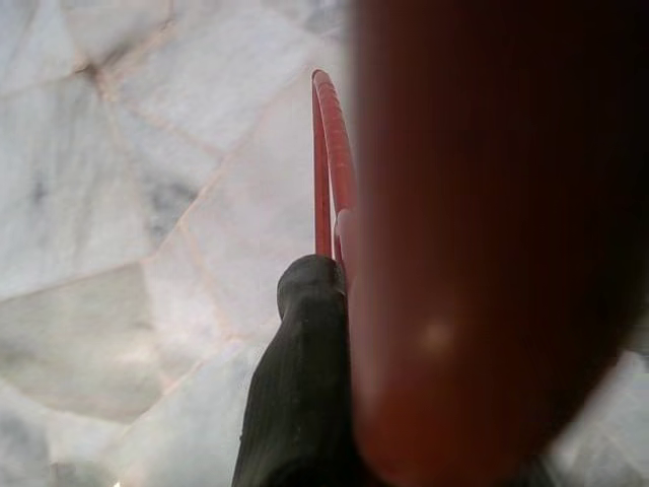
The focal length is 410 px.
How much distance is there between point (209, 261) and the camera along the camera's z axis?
63.2 centimetres

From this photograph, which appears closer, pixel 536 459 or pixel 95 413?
pixel 536 459

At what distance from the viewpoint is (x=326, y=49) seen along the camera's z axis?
1.914 ft

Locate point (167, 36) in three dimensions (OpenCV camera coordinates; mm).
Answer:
(-239, -307, 599)

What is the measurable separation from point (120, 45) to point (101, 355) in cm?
47.7

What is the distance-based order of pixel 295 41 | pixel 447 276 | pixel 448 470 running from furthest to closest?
pixel 295 41 → pixel 447 276 → pixel 448 470

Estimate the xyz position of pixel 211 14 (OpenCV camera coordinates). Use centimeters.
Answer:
(-17.3, -33.3, 59.1)

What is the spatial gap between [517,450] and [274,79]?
0.600 meters

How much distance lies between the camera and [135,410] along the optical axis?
25.63 inches

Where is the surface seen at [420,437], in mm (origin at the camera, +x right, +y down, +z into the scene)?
(15, 32, 69)

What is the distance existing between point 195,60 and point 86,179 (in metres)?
0.247

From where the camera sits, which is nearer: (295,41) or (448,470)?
(448,470)

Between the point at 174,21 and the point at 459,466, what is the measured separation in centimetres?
68.7

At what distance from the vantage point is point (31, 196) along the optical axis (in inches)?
25.31

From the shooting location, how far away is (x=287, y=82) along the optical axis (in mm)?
592

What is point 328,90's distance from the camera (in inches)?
6.93

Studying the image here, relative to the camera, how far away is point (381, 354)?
79 millimetres

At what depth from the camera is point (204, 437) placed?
640mm

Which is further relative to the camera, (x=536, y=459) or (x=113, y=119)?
(x=113, y=119)

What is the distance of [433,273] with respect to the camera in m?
0.117

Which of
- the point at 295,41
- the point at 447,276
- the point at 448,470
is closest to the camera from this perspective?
the point at 448,470

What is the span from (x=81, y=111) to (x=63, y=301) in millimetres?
298

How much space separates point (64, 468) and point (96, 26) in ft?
2.280
